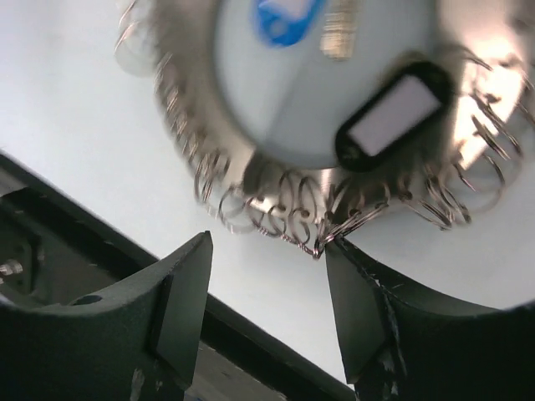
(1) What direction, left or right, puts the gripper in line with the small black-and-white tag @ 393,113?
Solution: right
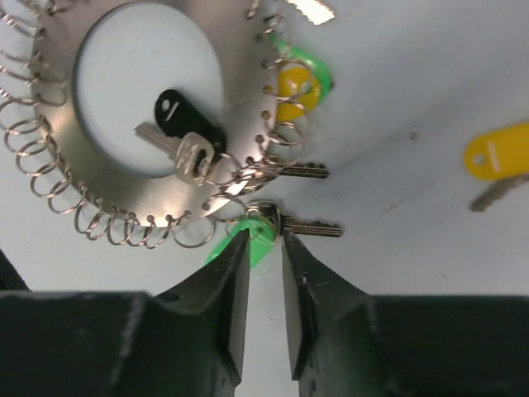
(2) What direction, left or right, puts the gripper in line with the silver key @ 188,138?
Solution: left
